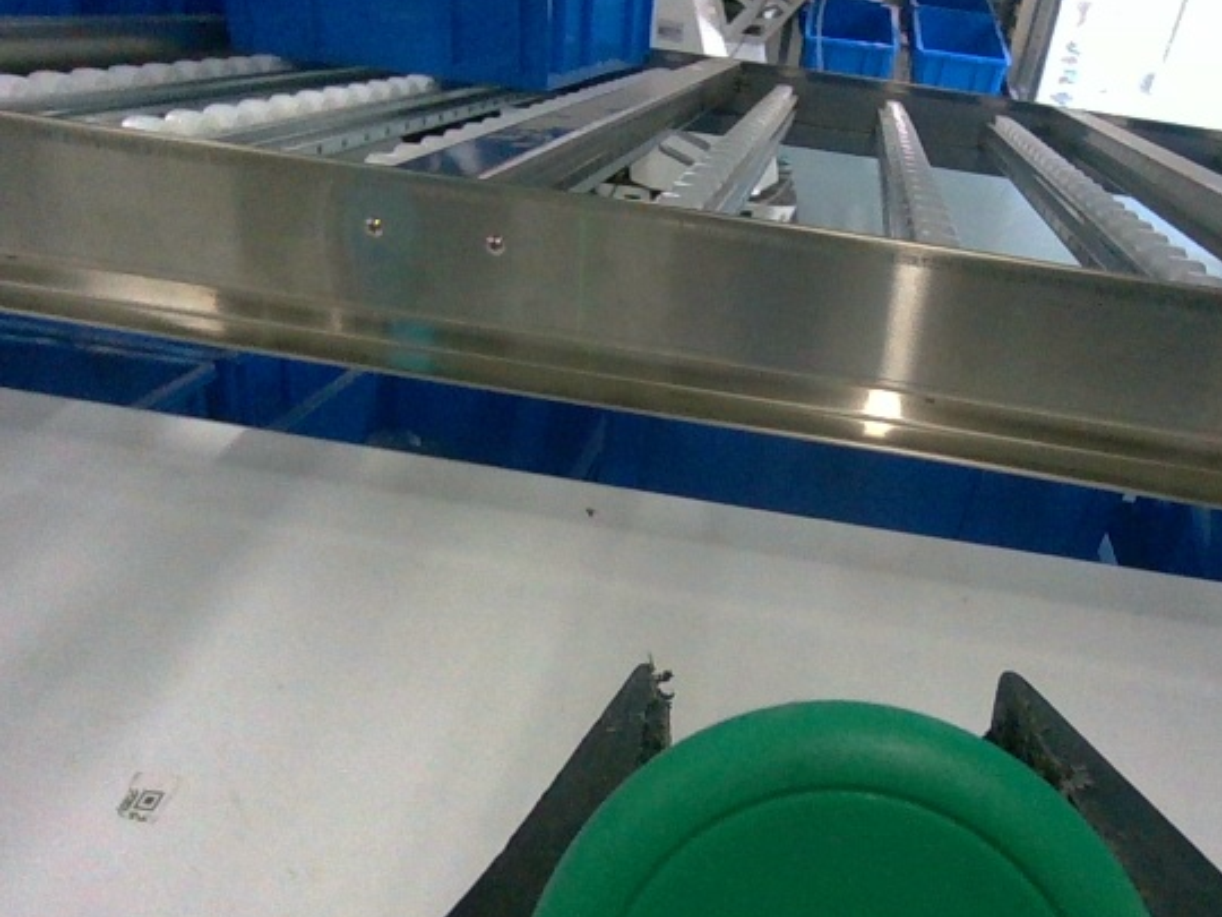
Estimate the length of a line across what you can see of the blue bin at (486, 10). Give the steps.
Actual size ≈ 46.8 cm
Endpoints: (227, 10), (650, 10)
Size in the image = 650 - 227 = 423 px
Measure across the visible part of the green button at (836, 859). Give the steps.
Actual size ≈ 4.3 cm
Endpoints: (564, 859), (1114, 859)
Size in the image = 1114 - 564 = 550 px
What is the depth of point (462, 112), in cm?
84.7
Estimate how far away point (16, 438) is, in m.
0.49
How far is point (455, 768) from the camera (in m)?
0.36
